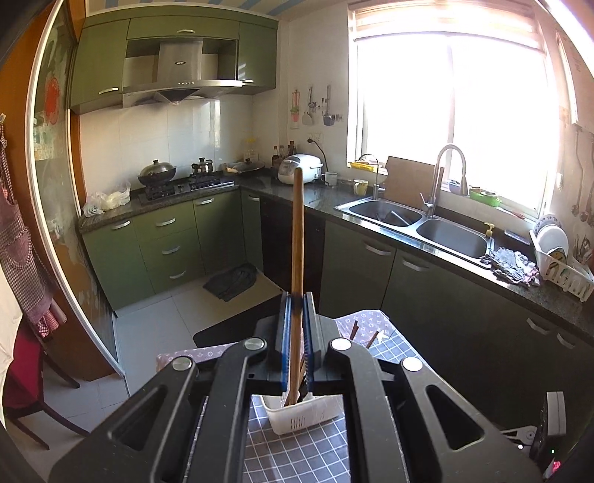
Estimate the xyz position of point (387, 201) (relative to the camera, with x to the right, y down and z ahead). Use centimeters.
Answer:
(54.6, -24.1, 130.5)

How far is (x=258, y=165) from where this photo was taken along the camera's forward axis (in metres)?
1.92

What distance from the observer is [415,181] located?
1201 mm

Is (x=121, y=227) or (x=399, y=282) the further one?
(x=121, y=227)

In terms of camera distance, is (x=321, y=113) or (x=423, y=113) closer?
(x=423, y=113)

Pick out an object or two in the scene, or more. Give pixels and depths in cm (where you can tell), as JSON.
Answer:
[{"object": "wooden chopstick", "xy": [296, 238]}, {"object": "white utensil basket", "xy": [297, 415], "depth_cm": 26.6}]

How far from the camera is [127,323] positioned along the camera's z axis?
131.8 centimetres

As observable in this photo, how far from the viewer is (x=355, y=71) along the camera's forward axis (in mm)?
1316

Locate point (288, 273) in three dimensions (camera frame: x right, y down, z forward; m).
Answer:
(-0.058, 0.222, 1.590)

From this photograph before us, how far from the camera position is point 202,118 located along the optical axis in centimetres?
178.6

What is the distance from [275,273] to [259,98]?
1.72 m

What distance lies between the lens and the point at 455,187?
3.440ft

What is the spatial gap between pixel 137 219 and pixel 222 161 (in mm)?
1089

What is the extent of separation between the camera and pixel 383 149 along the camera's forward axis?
4.765 ft

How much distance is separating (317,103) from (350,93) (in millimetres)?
319

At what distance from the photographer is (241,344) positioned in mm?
78

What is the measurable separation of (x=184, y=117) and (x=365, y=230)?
6.009 ft

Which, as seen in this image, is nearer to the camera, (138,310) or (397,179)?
(397,179)
